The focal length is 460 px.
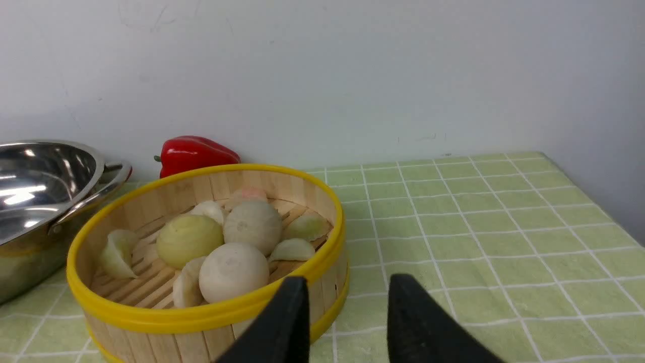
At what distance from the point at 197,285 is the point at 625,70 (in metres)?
0.555

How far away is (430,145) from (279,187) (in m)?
0.229

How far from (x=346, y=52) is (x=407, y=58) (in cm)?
7.3

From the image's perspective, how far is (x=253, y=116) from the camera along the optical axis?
22.35 inches

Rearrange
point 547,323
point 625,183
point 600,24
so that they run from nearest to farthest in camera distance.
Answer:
point 547,323, point 600,24, point 625,183

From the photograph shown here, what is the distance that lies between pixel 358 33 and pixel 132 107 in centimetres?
28.4

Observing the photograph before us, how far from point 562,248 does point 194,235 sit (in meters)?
0.332

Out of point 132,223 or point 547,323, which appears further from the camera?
point 132,223

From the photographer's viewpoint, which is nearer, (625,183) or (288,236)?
(288,236)

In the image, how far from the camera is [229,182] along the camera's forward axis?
48.8 cm

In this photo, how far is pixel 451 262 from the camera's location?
0.417 meters

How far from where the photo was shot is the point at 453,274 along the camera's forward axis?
0.403 m

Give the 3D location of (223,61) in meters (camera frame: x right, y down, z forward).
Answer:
(-0.126, -0.148, 0.531)

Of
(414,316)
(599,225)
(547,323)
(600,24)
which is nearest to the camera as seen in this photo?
(414,316)

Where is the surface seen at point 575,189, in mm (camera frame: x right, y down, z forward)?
(274, 0, 518)

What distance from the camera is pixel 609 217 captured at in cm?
46.5

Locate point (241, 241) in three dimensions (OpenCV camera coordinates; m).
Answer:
(-0.074, 0.042, 0.370)

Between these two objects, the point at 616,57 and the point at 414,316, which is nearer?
the point at 414,316

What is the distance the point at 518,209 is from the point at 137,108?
0.454 m

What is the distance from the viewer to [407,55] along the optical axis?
540 mm

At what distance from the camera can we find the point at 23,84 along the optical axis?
0.533m

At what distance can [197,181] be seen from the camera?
47.8 cm

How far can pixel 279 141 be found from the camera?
1.924 feet
